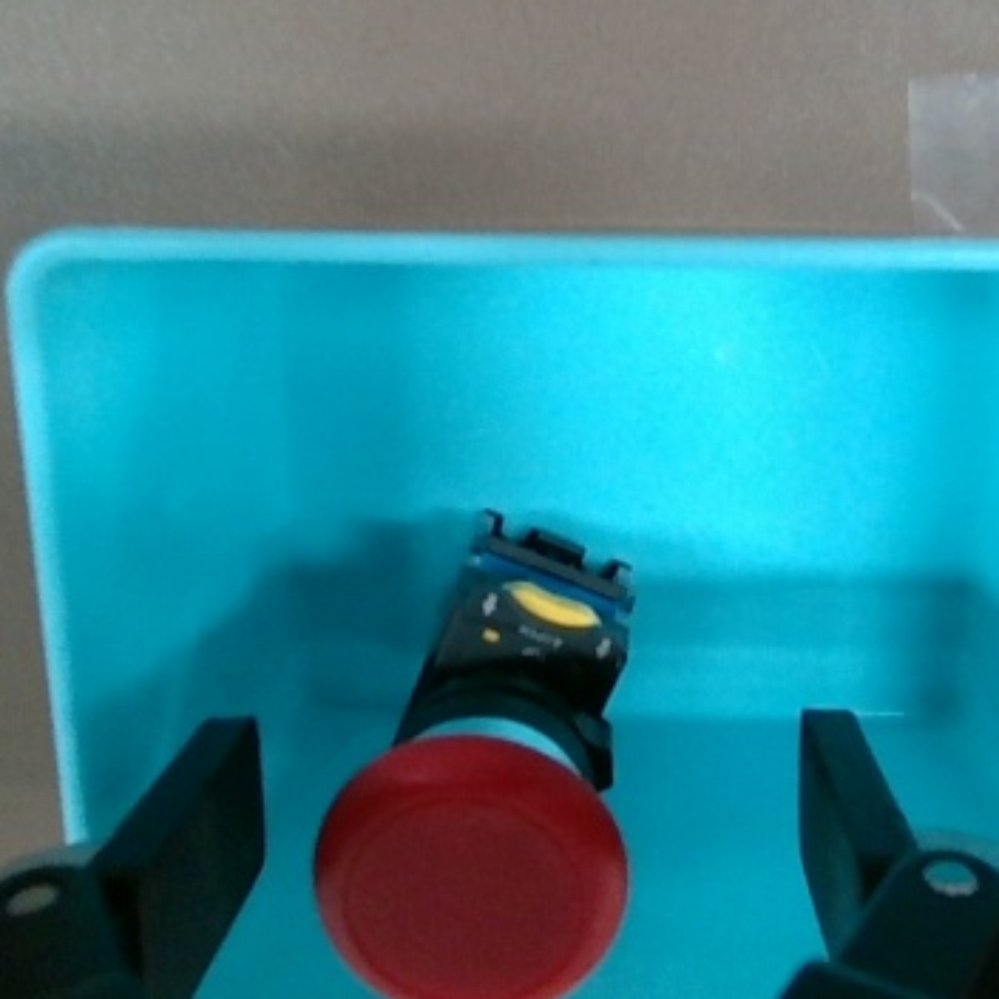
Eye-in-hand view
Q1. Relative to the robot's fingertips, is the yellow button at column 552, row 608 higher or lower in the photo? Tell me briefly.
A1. The yellow button at column 552, row 608 is higher in the photo.

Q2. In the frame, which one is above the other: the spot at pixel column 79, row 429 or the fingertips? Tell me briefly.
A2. The spot at pixel column 79, row 429 appears above the fingertips in the frame.

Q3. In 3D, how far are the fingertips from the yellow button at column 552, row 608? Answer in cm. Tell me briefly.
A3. The yellow button at column 552, row 608 is located 2.2 cm from the end effector's fingertips.

